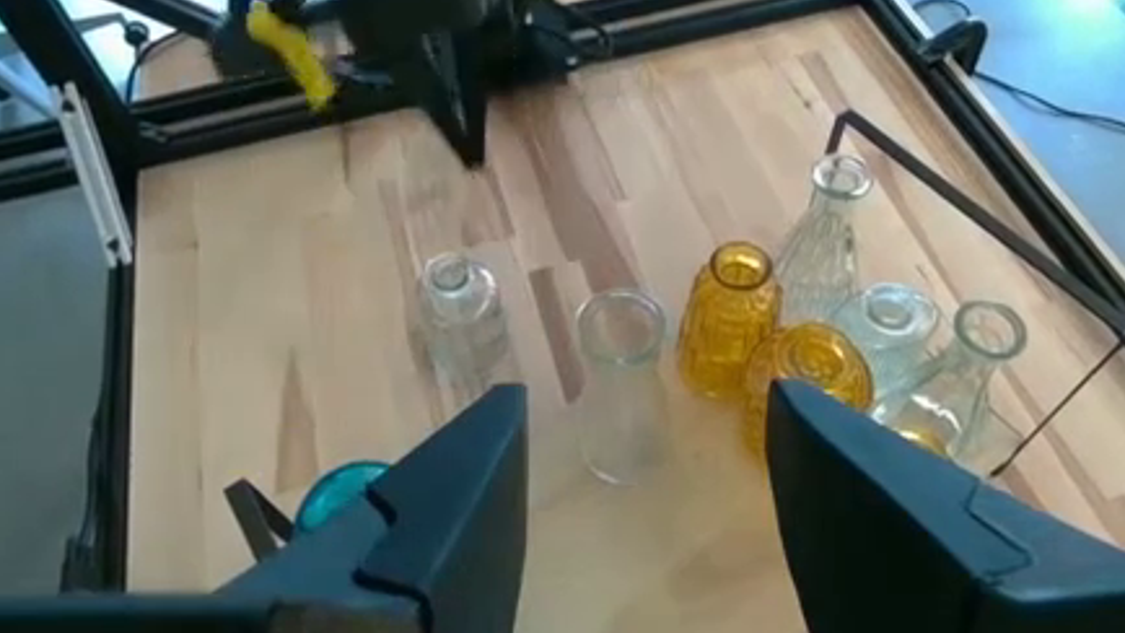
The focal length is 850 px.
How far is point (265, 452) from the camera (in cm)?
60.6
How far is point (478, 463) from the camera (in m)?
0.079
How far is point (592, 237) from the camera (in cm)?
70.4
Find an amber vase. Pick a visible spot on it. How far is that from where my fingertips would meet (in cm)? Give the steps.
Where the fingertips would meet: at (653, 415), depth ≈ 10.9 cm
Amber vase: at (729, 315), depth ≈ 49.9 cm
Ahead = object depth - fingertip depth = 49.9 - 10.9 = 39.0 cm
Right of the fingertips ≈ 8.3 cm
Down from the fingertips ≈ 0.7 cm
Total distance = √(ahead² + right² + down²) = √(39.0² + 8.3² + 0.7²) = 39.9 cm
